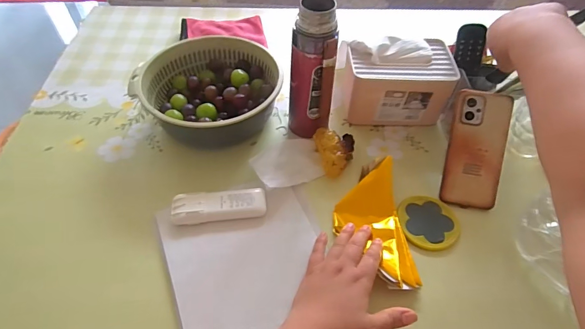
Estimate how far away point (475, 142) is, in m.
0.52
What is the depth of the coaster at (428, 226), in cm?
50.8
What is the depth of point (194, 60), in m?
0.58
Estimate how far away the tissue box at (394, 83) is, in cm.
61.7
